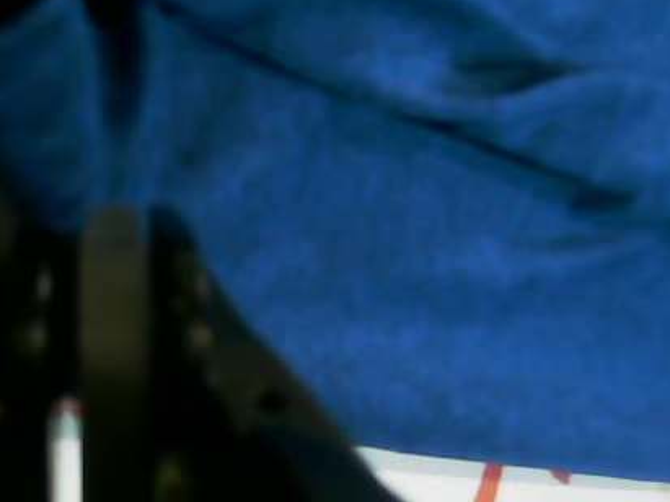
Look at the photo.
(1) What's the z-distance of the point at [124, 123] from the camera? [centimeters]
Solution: 12.6 cm
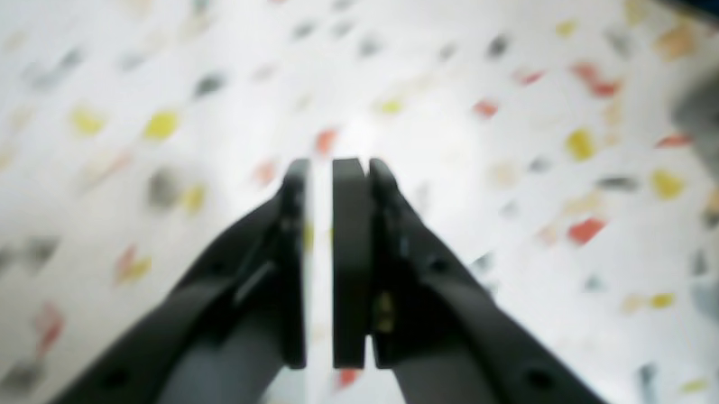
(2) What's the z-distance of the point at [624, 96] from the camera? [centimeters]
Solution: 20.1 cm
